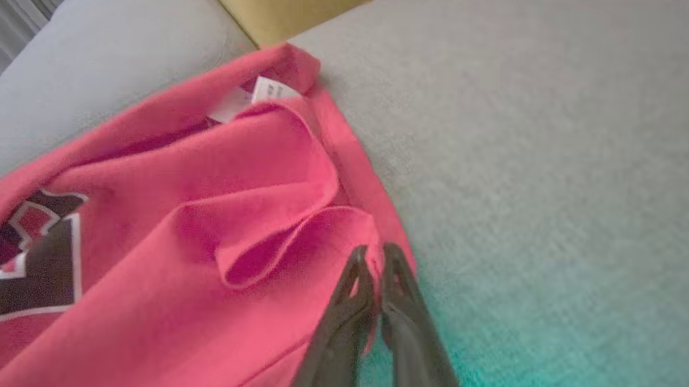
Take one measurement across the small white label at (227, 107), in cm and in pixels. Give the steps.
Physical span ≈ 2.2 cm
Edge pixels: (214, 120), (246, 91)
Span in pixels = sqrt((246 - 214)^2 + (120 - 91)^2) = 43 px
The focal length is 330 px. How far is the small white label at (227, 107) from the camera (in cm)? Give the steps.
Distance = focal length * physical span / span in pixels = 330 * 2.2 / 43 = 16.9 cm
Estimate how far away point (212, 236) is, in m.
0.125
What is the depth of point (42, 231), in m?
0.134
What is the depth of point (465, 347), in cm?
10.3
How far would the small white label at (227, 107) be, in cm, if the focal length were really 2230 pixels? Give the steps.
Distance = focal length * physical span / span in pixels = 2230 * 2.2 / 43 = 114.1 cm
